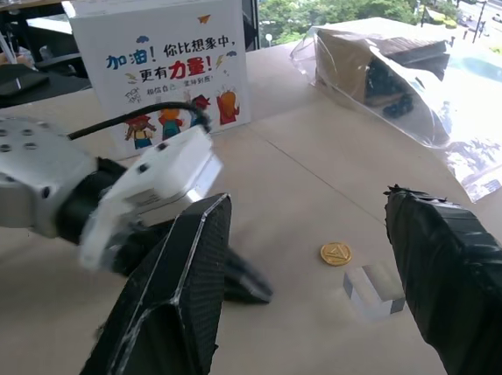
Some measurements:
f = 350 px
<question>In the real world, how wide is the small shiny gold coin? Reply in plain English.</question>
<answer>The estimated width of the small shiny gold coin is 2.3 centimeters.</answer>
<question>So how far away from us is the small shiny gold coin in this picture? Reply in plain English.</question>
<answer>The small shiny gold coin is at a depth of 25.9 centimeters.</answer>
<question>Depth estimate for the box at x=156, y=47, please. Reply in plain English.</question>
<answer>From where the picture was taken, the box at x=156, y=47 is about 33.2 centimeters away.</answer>
